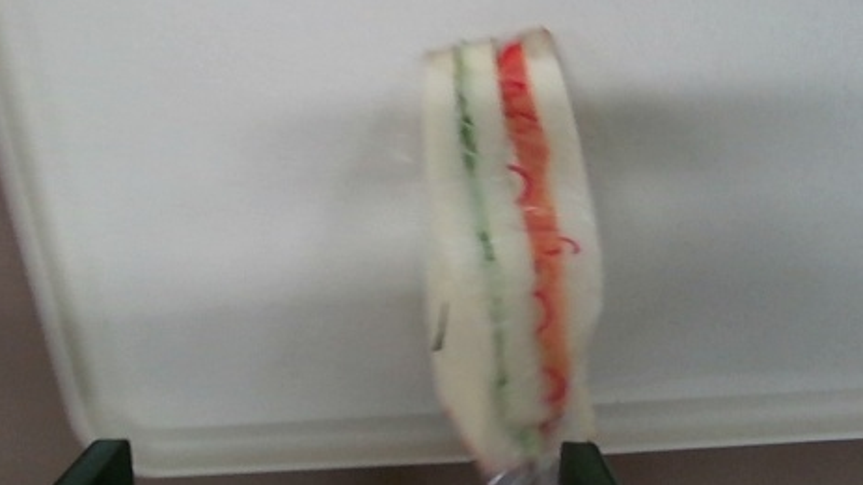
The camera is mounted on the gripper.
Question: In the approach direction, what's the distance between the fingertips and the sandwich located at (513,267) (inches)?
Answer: 2.6 inches

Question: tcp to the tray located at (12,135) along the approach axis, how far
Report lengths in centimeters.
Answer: 13.3 centimeters

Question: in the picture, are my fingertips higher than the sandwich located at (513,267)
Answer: no

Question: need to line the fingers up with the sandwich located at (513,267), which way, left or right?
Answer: right

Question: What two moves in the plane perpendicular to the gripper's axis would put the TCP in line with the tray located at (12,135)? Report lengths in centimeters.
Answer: 14.2 centimeters to the left / 6.4 centimeters up

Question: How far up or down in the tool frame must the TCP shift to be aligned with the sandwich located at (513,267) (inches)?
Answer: 1.0 inches up

